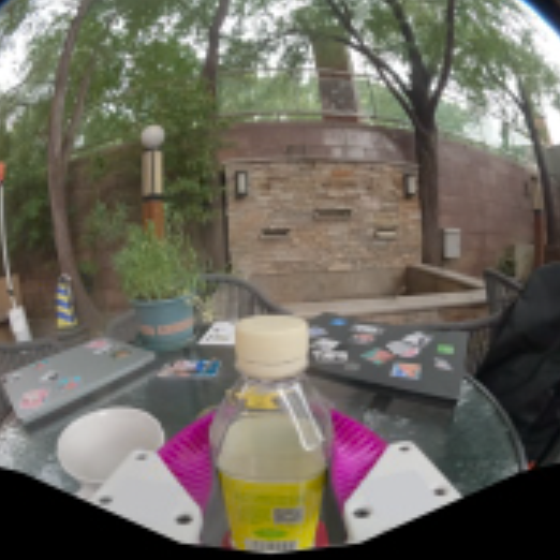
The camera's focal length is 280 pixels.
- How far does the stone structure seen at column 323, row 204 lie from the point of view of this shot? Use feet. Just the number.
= 10.8
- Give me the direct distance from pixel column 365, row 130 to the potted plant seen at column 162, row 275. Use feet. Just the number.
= 11.6
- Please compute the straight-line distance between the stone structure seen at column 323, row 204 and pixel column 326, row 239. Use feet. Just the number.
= 1.4
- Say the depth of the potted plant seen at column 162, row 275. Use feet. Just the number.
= 1.9
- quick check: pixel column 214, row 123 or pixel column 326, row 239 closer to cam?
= pixel column 214, row 123
